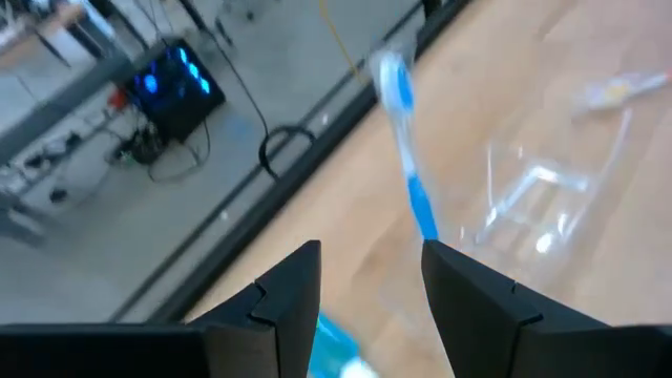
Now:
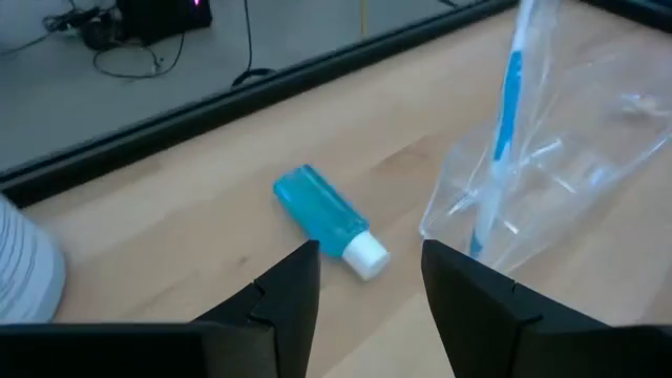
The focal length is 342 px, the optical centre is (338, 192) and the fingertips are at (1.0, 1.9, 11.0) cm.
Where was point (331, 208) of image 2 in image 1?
[328, 342]
